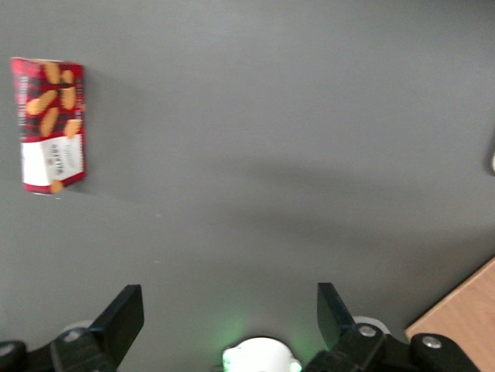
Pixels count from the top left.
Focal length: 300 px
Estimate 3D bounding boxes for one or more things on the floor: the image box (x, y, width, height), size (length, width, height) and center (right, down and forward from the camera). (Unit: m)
1. red snack box: [12, 57, 74, 138]; [0.209, 0.048, 0.109]; [-0.327, -0.102, 0.513] m

